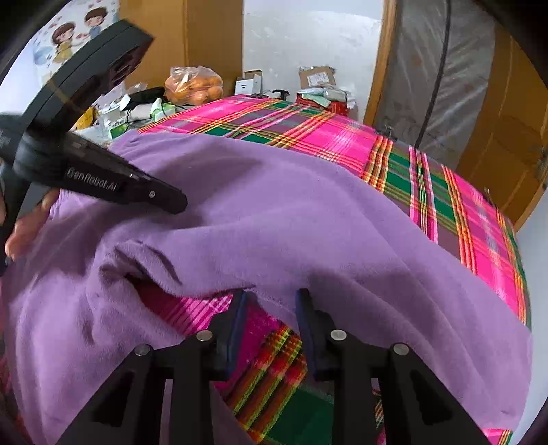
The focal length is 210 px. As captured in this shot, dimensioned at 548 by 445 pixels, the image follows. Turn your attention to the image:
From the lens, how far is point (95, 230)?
13.9cm

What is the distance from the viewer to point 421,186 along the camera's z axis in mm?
230

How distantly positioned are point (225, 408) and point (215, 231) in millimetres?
112

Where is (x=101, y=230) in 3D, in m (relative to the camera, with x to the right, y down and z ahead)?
(-0.152, -0.008, 0.142)

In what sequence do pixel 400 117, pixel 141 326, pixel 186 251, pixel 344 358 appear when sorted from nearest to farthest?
pixel 344 358 < pixel 141 326 < pixel 186 251 < pixel 400 117

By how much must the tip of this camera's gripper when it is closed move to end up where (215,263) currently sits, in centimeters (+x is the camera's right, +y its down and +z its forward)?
(-3.8, -2.1, 0.4)

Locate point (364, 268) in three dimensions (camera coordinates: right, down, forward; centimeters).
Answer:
(6.3, 1.9, 13.2)

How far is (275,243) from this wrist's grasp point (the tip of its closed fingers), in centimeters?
3.5

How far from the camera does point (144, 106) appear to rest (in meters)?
0.708

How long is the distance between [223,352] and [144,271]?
0.094m

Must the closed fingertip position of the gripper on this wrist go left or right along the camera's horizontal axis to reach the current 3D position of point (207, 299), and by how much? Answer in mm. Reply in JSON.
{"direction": "left", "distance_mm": 42}

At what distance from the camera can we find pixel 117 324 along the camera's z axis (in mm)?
95

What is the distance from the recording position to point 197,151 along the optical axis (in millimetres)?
222

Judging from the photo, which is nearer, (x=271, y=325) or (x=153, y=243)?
(x=271, y=325)

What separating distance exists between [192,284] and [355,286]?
0.337 feet

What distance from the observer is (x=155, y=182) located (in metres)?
0.135

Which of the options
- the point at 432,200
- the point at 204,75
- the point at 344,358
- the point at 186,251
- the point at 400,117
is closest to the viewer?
the point at 344,358

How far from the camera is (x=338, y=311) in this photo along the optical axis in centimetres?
11.8

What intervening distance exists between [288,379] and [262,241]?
0.289ft

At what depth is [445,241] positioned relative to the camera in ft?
0.555

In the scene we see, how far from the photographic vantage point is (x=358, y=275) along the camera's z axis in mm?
129

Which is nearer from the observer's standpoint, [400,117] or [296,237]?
[296,237]

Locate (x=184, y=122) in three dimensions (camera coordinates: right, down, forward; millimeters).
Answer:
(-167, -222, 328)

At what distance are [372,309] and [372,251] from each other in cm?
4.7

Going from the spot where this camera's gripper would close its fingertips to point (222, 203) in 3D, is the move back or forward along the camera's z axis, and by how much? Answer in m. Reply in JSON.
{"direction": "forward", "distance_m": 0.047}

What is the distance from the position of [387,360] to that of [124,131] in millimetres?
1031

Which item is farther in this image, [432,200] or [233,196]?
[432,200]
